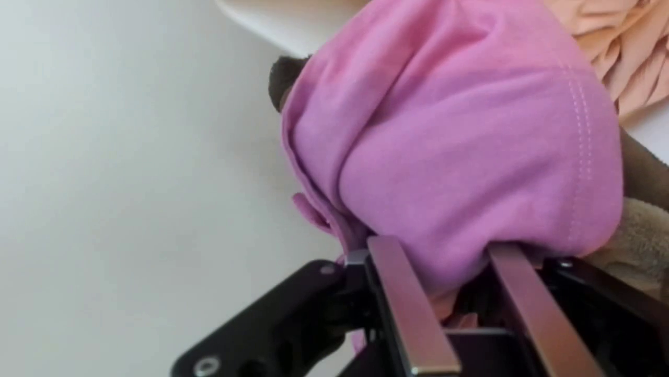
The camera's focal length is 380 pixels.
Of the spot at pixel <171, 38> and the spot at pixel <272, 312>, the more remote from the camera is the spot at pixel <171, 38>.
The camera is separated from the spot at pixel <531, 208> by 11.0 cm.
In camera coordinates, the pink garment at pixel <460, 146> has a depth of 11.3 cm.
Out of the spot at pixel <44, 184> and the spot at pixel <595, 193>, closest to the camera is the spot at pixel <595, 193>.
Straight-line distance, the spot at pixel <171, 38> to the pink garment at pixel <460, 146>: 38.0 cm.
Seen from the camera, the spot at pixel <227, 99> lies at a depth of 41.5 cm.
A string stretched from the spot at pixel <436, 300> to the spot at pixel <531, 208> would measure 4.3 cm.
As far as I can tell, the spot at pixel <436, 300> is 12.8 cm from the camera.
